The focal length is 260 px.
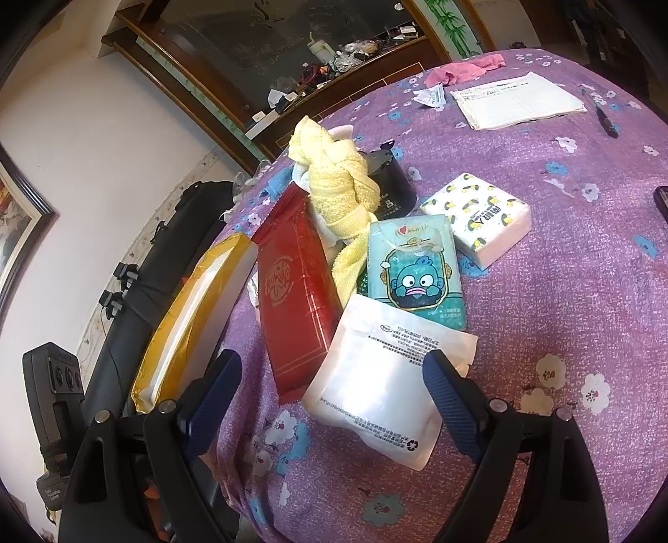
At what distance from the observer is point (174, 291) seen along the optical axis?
116.8cm

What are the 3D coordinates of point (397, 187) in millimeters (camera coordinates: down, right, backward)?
(-84, 58, -217)

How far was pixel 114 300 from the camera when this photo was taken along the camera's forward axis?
0.984 m

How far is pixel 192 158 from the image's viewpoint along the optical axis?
1.568m

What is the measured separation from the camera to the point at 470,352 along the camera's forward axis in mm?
119

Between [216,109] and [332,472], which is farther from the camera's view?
[216,109]

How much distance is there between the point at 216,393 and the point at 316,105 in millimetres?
1441

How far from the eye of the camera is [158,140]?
1329mm

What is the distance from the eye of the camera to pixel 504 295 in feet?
0.426

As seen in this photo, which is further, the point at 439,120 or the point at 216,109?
the point at 216,109

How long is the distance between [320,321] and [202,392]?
9.1 cm

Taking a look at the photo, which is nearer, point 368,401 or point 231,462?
point 368,401

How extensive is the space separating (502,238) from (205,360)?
32.4 cm

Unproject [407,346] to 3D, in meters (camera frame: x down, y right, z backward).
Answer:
(0.034, 0.039, -0.127)

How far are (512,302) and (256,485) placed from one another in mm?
209

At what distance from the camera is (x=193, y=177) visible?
1570 mm

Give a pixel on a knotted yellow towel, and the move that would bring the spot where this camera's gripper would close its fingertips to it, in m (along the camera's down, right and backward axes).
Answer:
(338, 184), offset (-0.108, 0.003, -0.053)

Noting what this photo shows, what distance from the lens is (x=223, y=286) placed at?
32.3cm
